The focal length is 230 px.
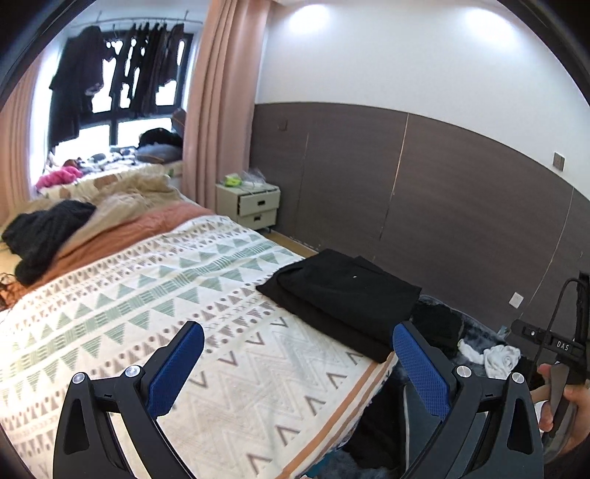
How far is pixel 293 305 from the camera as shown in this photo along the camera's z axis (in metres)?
0.551

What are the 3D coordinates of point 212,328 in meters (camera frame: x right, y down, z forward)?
(-0.199, 0.170, 0.487)

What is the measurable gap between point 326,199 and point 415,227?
2.143ft

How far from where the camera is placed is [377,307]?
48.8 centimetres

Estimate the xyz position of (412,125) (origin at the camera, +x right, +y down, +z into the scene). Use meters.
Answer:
(0.669, -0.754, 1.031)

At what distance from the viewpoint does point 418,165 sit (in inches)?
43.21

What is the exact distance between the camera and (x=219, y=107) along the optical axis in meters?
1.365

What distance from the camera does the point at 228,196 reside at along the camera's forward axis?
1562 mm

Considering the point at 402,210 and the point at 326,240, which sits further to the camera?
the point at 326,240

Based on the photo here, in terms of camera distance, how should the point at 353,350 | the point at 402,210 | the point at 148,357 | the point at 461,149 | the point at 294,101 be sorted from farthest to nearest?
the point at 294,101 > the point at 402,210 > the point at 461,149 > the point at 353,350 > the point at 148,357

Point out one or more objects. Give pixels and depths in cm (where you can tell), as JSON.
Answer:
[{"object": "black knit garment", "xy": [48, 228]}, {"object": "folded black garment", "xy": [343, 295], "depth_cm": 51.6}, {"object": "cream nightstand", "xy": [254, 206], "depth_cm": 163.2}, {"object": "patterned blanket", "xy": [148, 295], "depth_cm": 53.9}]

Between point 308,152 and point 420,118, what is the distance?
84.1cm

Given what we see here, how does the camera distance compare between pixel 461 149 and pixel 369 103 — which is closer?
pixel 461 149

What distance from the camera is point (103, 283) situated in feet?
1.746

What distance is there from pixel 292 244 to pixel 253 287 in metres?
1.213

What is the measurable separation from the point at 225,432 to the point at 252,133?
2.090 meters

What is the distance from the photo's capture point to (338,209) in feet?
5.046

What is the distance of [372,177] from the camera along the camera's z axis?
130.6cm
